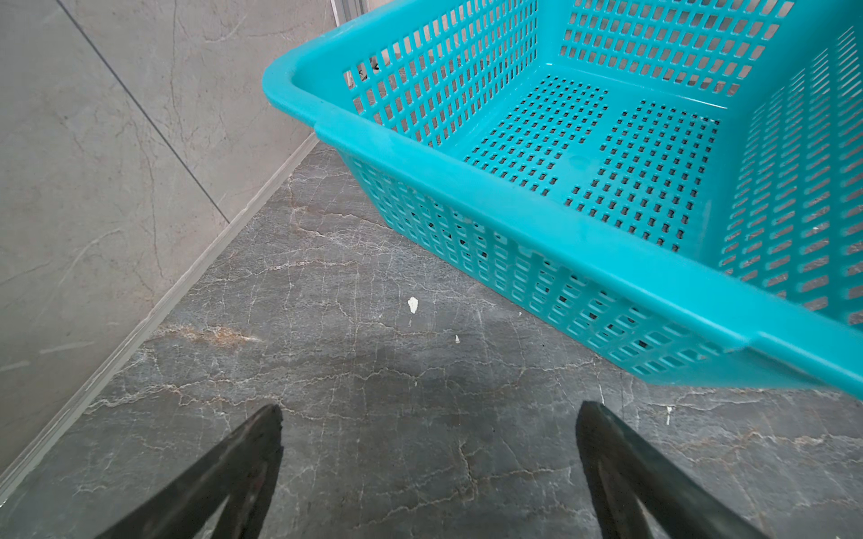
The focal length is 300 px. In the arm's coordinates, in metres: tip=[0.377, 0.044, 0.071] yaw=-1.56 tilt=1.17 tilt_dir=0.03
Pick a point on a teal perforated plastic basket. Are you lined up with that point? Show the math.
Teal perforated plastic basket: pixel (513, 201)
Spot straight below the gripper: (436, 460)
Gap right in the image ≈ 0.026 m
Gap up in the image ≈ 0.044 m
Image right, in the arm's axes = (cos(yaw), sin(yaw)) = (cos(-1.56), sin(-1.56)) = (0.011, -1.000)
Image up, in the arm's axes = (-sin(yaw), cos(yaw)) = (1.000, 0.011)
Move = gap right * image right + gap up * image up = 0.026 * (0.011, -1.000) + 0.044 * (1.000, 0.011) = (0.044, -0.026) m
Goal = tip + move = (0.377, 0.044) + (0.044, -0.026) = (0.421, 0.018) m
Length of the move = sqrt(0.044^2 + (-0.026)^2) = 0.051 m
Lined up (within 0.02 m)? 0.051 >= 0.02, so no
